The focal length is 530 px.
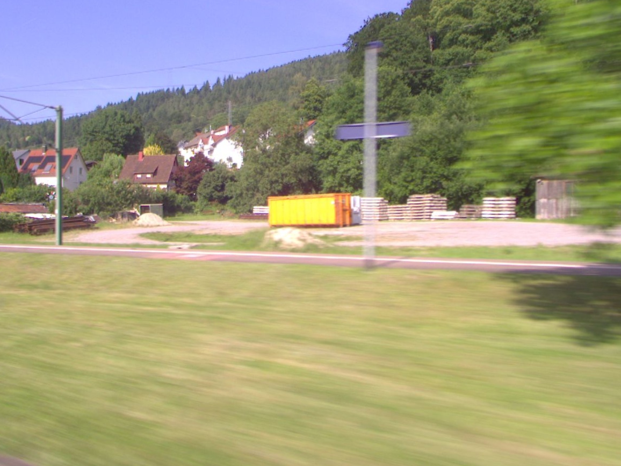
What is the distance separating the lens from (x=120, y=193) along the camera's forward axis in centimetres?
6232

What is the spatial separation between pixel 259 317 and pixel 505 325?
12.4 feet

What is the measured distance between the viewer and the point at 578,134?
518cm

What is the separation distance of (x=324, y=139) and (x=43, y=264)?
63187 mm

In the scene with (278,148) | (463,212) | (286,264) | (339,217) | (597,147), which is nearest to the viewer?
(597,147)

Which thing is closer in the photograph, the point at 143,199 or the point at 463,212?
the point at 463,212

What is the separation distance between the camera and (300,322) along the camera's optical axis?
8.31 metres

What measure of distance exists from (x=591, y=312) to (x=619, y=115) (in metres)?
4.98

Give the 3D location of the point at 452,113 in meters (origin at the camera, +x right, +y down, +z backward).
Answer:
(17.98, -14.80, -69.54)

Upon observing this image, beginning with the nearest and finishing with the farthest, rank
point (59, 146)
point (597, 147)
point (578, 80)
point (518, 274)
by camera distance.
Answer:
1. point (597, 147)
2. point (578, 80)
3. point (518, 274)
4. point (59, 146)

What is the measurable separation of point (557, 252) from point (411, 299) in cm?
1549

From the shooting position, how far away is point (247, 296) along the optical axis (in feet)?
34.9

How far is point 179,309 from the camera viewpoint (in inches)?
375

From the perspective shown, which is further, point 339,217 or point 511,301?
point 339,217

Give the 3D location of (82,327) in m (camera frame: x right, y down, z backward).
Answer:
(-3.24, 1.29, -7.24)

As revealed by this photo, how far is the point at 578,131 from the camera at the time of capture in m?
5.17

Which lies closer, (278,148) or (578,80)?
(578,80)

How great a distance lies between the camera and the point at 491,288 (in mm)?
9861

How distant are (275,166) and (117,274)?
216 feet

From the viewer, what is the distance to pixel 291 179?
253 ft

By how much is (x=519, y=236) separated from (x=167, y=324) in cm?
2793

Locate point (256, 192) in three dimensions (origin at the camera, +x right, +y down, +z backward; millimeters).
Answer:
(-8040, -5771, -76971)

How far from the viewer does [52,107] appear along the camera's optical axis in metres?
26.0
